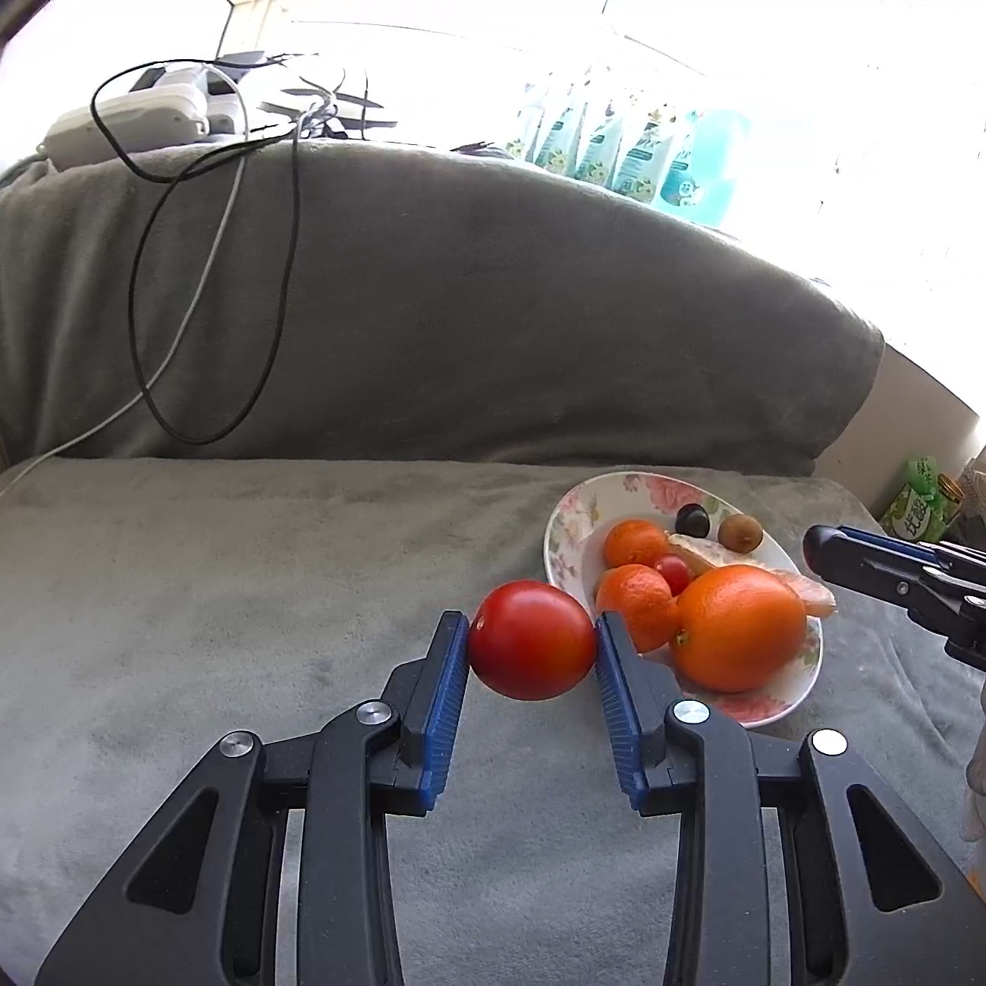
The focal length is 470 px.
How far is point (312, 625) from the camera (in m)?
0.19
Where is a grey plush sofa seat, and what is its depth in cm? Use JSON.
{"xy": [163, 607], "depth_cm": 16.8}
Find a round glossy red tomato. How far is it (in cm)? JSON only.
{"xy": [532, 642], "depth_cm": 10.5}
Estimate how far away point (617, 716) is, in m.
0.09
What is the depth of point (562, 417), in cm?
34.4
